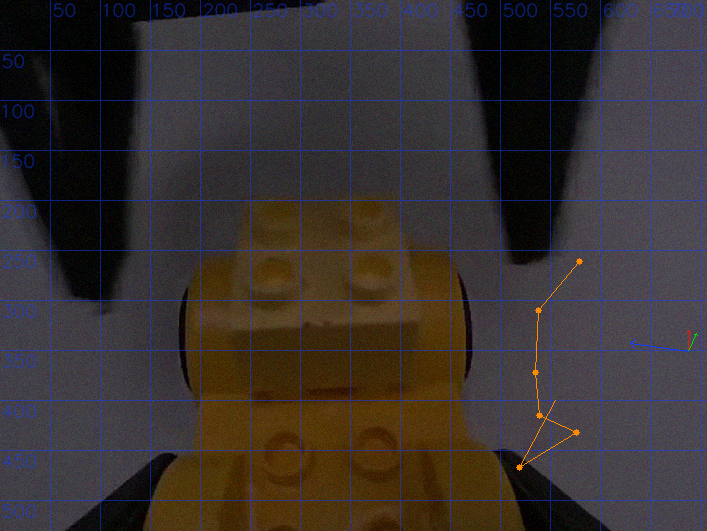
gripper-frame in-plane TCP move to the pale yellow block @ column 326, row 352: Left: 3 millimeters; up: 27 millimeters
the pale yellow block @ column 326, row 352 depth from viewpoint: 86 millimeters
